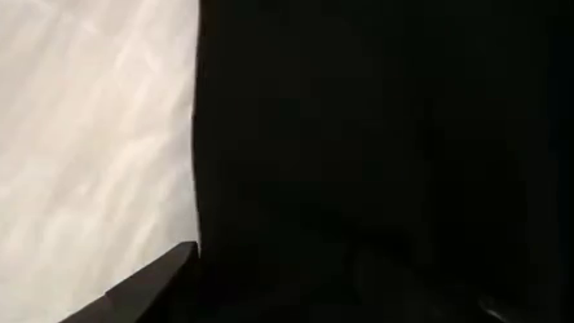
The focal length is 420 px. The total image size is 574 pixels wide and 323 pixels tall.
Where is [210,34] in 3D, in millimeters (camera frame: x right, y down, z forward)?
(-21, -35, 116)

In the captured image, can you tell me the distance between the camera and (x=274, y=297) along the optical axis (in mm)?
122

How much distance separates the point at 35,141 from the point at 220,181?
0.06 m

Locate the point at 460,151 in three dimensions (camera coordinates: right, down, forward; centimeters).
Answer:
(4.7, -0.2, 12.1)

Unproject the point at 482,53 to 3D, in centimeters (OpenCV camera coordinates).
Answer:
(5.1, -2.8, 11.8)

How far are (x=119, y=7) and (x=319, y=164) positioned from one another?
0.07 metres

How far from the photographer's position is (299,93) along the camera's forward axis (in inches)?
4.68

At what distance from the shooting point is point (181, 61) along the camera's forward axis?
0.11 meters

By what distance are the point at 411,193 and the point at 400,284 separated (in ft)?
0.14

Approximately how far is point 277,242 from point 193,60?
56 millimetres

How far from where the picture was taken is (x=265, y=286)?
12.1cm

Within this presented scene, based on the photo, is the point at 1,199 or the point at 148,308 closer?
the point at 148,308

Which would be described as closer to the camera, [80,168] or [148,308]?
[148,308]

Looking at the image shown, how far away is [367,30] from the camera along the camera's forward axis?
11.8cm

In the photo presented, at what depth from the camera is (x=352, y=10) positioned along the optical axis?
11.7cm

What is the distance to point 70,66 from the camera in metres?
0.12

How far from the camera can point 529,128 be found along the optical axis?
0.12 m

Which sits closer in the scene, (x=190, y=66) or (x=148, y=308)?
(x=148, y=308)

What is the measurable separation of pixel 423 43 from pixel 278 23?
3.9 cm

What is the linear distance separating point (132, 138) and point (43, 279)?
2.31 inches

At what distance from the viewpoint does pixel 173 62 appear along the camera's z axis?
0.378 ft
